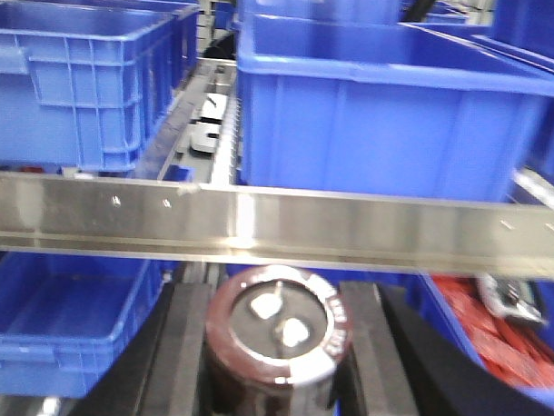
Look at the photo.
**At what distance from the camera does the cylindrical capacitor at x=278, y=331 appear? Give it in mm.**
94 mm

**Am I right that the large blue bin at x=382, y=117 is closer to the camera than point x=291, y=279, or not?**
No

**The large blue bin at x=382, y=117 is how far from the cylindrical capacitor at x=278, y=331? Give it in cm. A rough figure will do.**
45 cm

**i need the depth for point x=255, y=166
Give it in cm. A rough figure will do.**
54 cm

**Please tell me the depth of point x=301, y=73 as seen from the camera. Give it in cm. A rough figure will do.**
47 cm

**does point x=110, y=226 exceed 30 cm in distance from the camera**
Yes

